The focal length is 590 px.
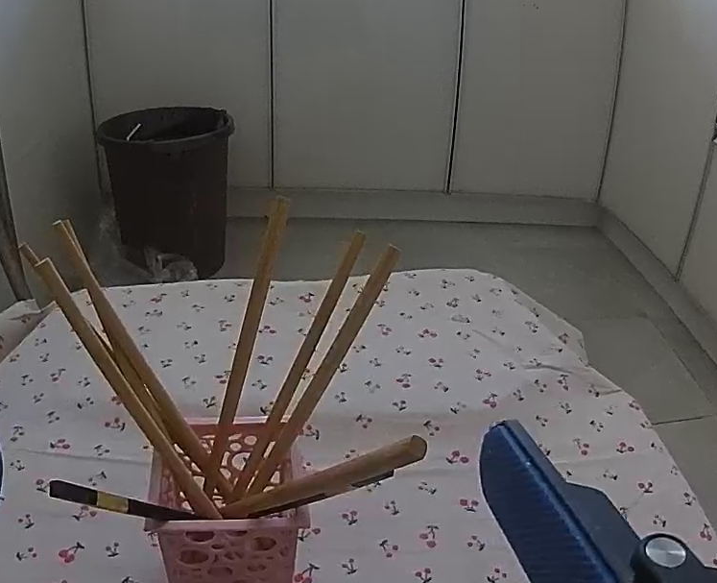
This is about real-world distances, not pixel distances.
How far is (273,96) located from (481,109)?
0.46 metres

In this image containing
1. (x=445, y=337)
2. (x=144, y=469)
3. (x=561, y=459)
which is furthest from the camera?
(x=445, y=337)

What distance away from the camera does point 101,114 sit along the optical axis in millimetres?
1160

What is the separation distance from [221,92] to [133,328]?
784 mm

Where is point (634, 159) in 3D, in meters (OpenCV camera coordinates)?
(0.632, -0.280, 1.208)

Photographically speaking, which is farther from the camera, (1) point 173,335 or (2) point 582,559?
(1) point 173,335

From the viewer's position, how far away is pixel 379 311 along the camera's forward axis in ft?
1.93

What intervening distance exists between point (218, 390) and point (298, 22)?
896mm

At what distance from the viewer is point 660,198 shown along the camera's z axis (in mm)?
1119

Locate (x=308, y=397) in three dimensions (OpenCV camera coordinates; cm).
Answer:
(-2.3, 5.1, 28.5)

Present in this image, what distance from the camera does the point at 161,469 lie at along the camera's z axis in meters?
0.28

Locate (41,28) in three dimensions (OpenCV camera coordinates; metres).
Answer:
(-0.541, -0.467, 0.858)

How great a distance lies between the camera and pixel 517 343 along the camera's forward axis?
55.5cm

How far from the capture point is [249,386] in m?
0.47

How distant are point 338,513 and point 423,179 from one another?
1037 mm

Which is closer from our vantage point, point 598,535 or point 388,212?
point 598,535

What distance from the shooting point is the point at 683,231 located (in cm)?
104.5

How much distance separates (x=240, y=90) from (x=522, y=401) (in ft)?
3.07

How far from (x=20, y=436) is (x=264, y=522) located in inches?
10.28

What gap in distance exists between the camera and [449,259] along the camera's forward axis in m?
1.26

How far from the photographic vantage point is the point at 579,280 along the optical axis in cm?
122.4

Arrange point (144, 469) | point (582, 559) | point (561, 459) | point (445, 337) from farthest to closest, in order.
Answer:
point (445, 337), point (561, 459), point (144, 469), point (582, 559)

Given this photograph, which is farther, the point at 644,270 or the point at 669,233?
the point at 644,270
